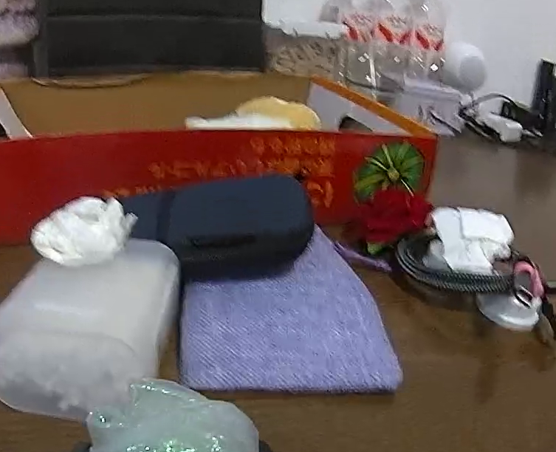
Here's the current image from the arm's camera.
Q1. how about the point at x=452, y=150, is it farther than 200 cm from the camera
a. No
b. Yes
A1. a

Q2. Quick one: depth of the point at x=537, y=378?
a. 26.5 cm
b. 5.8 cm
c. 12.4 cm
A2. a

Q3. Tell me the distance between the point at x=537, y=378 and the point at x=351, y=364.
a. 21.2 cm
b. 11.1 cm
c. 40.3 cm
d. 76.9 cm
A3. b

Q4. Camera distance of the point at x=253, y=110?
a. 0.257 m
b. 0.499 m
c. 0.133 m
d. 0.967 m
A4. b

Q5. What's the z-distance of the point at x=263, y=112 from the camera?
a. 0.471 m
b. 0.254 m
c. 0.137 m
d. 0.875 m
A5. a

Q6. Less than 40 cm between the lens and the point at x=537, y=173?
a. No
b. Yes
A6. a

